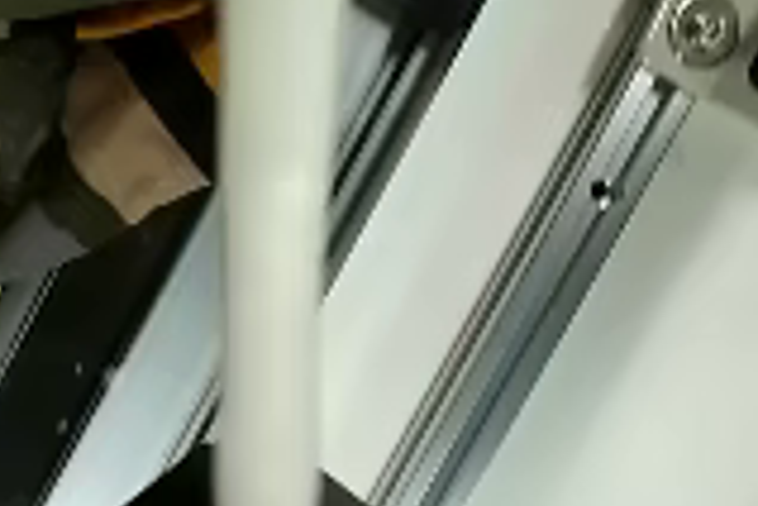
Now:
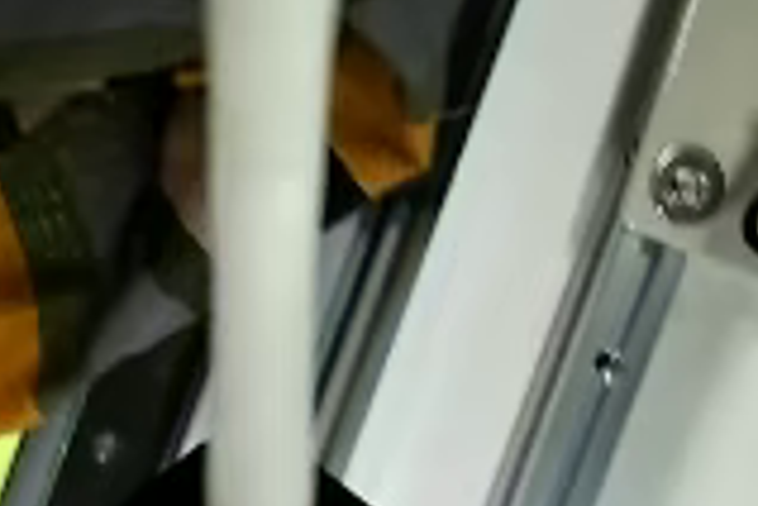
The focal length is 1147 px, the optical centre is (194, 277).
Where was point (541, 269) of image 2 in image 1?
[557, 99]
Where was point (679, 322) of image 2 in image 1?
[680, 164]
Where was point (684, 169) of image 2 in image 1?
[704, 13]
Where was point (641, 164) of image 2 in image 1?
[662, 11]
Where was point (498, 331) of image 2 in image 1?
[510, 153]
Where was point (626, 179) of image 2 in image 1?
[647, 23]
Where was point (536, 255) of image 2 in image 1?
[554, 85]
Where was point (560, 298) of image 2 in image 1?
[571, 128]
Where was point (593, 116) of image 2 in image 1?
out of view
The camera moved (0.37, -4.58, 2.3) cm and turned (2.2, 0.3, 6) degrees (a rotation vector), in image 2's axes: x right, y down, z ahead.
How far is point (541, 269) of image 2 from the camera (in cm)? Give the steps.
In image 1: (557, 99)
Lens distortion: small
Without the rotation = (557, 99) rotated by (-2.2, -0.3, -6) degrees = (530, 108)
Shift in y = 108 - 269 = -161 px
Pixels from centre = 108 - 277 = -169 px
Depth = (focal length · move down - pixels from centre · move ahead) / shift = (1147 · (-4.58) - (-169) · 2.3) / (-161) = (-5253.26 - (-388.7)) / (-161) = -4864.56 / (-161) = 30.2 cm
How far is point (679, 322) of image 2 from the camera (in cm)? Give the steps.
In image 1: (680, 164)
Lens distortion: small
Without the rotation = (680, 164) rotated by (-2.2, -0.3, -6) degrees = (659, 159)
Shift in y = 159 - 322 = -163 px
Pixels from centre = 159 - 277 = -118 px
Depth = (focal length · move down - pixels from centre · move ahead) / shift = (1147 · (-4.58) - (-118) · 2.3) / (-163) = (-5253.26 - (-271.4)) / (-163) = -4981.86 / (-163) = 30.6 cm
